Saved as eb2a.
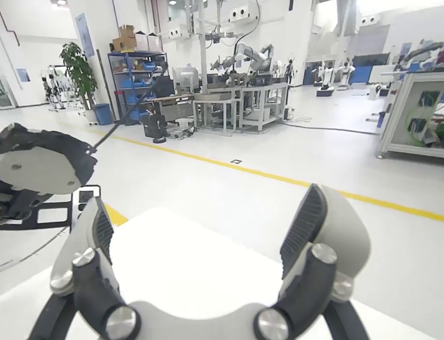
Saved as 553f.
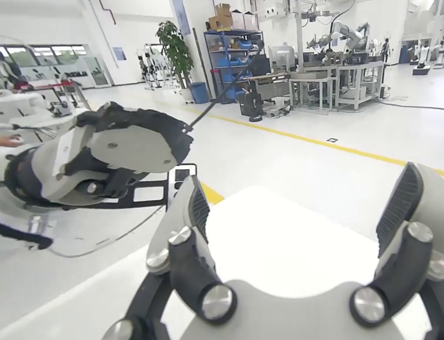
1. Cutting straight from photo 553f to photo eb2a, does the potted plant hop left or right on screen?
left
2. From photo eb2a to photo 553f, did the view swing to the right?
no
